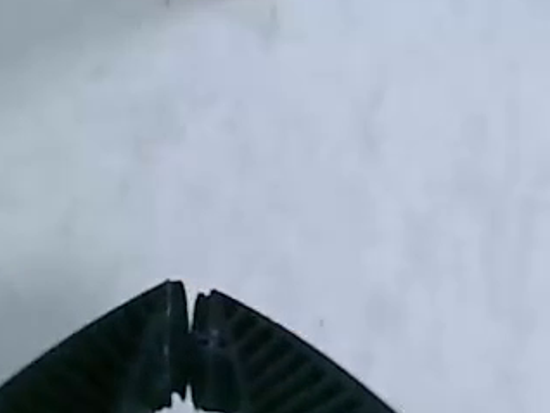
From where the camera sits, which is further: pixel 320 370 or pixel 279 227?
pixel 279 227

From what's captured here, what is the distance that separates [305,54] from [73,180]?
70 mm

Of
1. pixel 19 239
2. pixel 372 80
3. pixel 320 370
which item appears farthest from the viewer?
pixel 372 80

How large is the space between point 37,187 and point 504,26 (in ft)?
0.436

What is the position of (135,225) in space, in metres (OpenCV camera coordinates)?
(-0.033, 0.005, 0.187)

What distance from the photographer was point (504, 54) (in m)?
0.217

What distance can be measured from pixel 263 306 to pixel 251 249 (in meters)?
0.014

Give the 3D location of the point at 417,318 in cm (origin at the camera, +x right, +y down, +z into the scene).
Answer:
(3.3, 2.6, 18.4)

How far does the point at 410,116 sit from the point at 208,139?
0.053 meters

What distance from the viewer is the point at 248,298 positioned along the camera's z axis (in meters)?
0.182

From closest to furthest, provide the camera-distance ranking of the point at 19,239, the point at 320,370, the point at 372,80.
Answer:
the point at 320,370 < the point at 19,239 < the point at 372,80

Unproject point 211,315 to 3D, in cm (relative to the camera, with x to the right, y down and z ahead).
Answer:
(-1.0, 1.7, 12.4)

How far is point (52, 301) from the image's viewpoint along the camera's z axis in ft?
0.583

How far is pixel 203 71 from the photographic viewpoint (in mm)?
206

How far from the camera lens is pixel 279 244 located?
0.188 meters

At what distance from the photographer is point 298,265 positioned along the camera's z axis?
0.612 ft

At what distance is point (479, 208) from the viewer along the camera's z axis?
197mm

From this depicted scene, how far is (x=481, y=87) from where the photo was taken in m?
0.212

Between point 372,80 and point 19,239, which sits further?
point 372,80

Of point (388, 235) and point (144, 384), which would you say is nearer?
point (144, 384)

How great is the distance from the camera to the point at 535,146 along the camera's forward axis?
0.674ft
